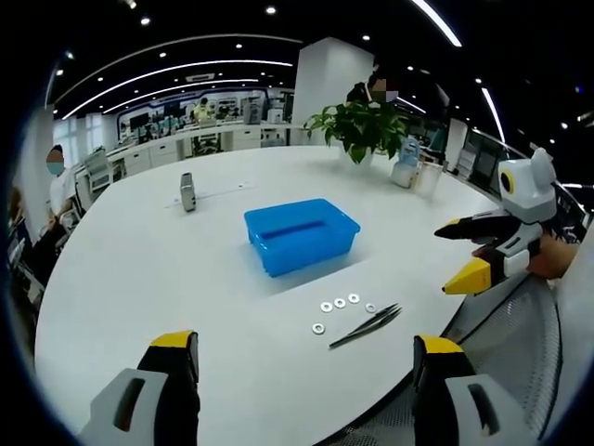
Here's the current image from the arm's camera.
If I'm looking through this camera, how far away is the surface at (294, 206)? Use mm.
370 millimetres.
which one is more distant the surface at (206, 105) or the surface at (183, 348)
the surface at (206, 105)
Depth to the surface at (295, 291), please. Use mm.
Approximately 271 millimetres.
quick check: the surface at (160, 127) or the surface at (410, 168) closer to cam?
The surface at (410, 168), by the look of it.
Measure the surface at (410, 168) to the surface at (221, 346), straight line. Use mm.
Close to 792 millimetres.
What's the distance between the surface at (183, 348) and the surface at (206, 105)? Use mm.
Just about 5071 millimetres.
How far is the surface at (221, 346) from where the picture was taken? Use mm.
Somewhere near 189 millimetres.
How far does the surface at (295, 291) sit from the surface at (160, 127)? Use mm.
roughly 5236 millimetres
